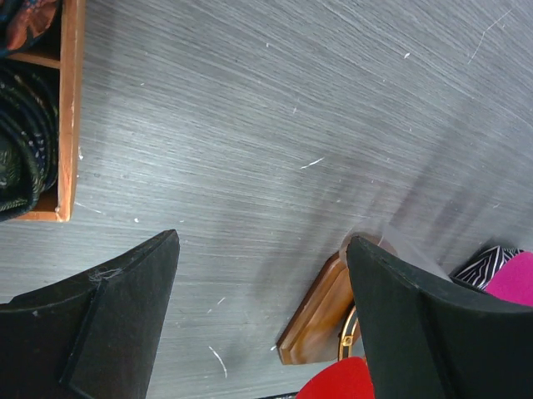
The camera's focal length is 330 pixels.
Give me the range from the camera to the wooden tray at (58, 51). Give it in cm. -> Roughly 15.2 centimeters.
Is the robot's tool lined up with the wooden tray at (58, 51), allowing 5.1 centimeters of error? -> No.
